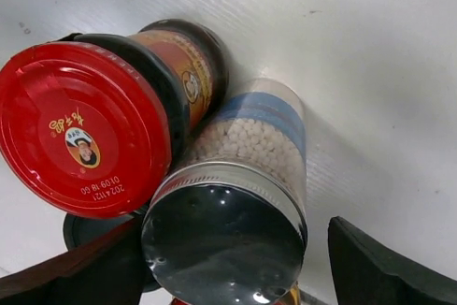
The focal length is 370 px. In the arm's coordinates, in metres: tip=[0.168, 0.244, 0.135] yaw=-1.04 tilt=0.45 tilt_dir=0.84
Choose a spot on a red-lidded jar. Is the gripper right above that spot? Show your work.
Red-lidded jar: pixel (93, 114)
Where the gripper would land: (238, 224)
Gap right in the picture ≈ -0.045 m
Gap up in the picture ≈ 0.047 m
Picture right, in the arm's axes = (cos(yaw), sin(yaw)) = (cos(-1.04), sin(-1.04)) = (0.506, -0.862)
Picture up, in the arm's axes = (-sin(yaw), cos(yaw)) = (0.862, 0.506)
Move = gap right × picture right + gap up × picture up = -0.045 × (0.506, -0.862) + 0.047 × (0.862, 0.506) = (0.018, 0.063) m
Target = tip + move = (0.168, 0.244) + (0.018, 0.063) = (0.186, 0.307) m
Distance to move = √(0.018² + 0.063²) = 0.066 m
Lined up (within 0.02 m)? 0.066 ≥ 0.02, so no
